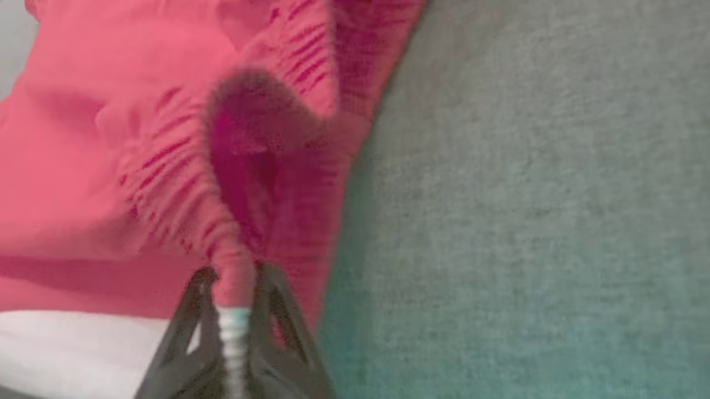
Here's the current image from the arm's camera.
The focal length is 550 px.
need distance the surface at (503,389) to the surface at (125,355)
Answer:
80 mm
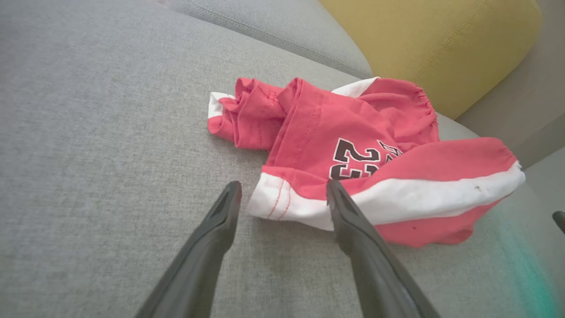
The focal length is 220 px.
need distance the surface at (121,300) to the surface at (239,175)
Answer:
84 mm
